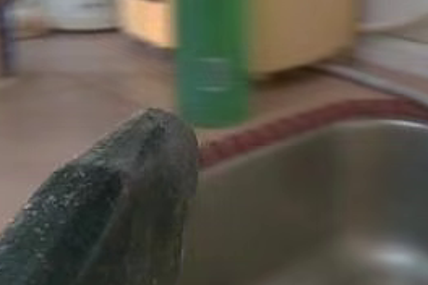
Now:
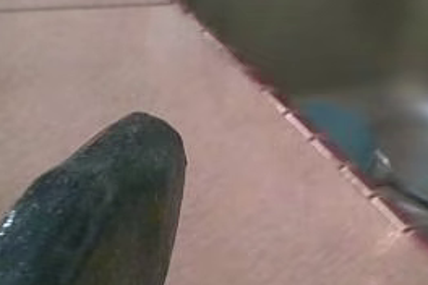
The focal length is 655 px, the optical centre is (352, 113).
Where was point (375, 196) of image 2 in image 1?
out of view
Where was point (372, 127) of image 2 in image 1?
out of view
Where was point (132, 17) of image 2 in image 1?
out of view
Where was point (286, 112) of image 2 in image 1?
out of view
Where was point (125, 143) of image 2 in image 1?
on the gripper
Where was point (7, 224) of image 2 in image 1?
on the gripper
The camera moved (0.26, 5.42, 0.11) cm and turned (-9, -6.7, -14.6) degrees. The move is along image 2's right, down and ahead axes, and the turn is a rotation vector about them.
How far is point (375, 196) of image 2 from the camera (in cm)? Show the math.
In image 1: out of view, so can't triangulate
Depth by eye ≈ 25.0 cm
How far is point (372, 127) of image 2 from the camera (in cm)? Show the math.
In image 1: out of view, so can't triangulate
Depth by eye ≈ 59.0 cm
